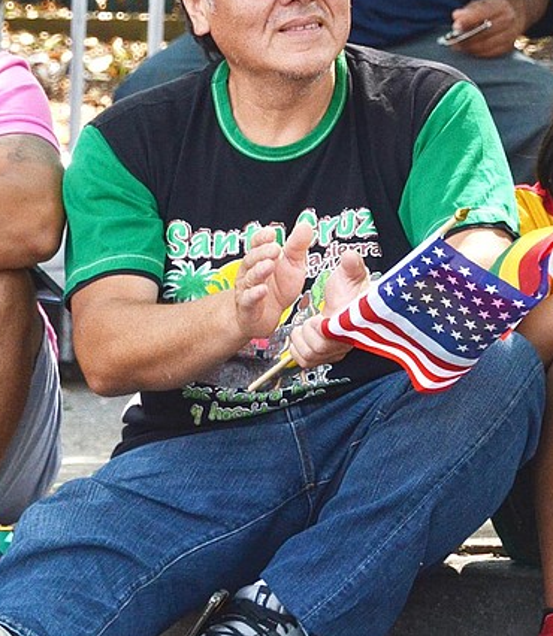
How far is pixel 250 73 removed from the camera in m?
6.79

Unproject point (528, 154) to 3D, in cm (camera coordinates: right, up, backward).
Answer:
(62, 40, -927)

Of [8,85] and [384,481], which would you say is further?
[8,85]

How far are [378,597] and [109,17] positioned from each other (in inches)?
442

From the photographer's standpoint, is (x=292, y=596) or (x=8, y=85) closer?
(x=292, y=596)

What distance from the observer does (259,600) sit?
628cm

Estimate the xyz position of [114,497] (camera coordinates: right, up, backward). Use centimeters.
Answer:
(-28, -31, -648)

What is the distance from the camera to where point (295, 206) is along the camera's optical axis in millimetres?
6683

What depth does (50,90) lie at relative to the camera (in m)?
18.9

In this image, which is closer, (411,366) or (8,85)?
(411,366)

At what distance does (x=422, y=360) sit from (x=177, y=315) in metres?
0.49

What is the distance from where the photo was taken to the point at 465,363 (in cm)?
599

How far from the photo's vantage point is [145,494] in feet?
21.3

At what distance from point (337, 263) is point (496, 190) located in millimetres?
306

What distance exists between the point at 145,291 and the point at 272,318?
0.71 metres

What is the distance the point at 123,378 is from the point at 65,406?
3.78 metres

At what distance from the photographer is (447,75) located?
6850mm

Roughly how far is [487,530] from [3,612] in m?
2.09

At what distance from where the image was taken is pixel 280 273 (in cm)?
577

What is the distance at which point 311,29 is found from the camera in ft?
21.9

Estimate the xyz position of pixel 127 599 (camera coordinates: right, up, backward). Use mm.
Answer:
(-246, -466, -6273)
